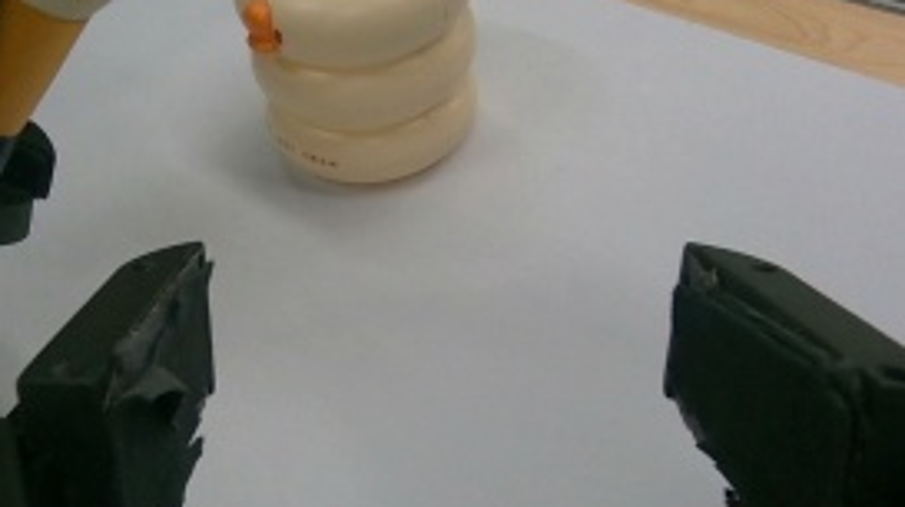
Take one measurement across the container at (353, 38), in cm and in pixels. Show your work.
Actual size ≈ 9.3 cm
Edges: (250, 41), (472, 41)
Size in the image = 472 − 250 = 222 px
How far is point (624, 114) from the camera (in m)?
0.35
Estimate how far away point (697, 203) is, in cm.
31.0
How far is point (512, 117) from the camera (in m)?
0.36
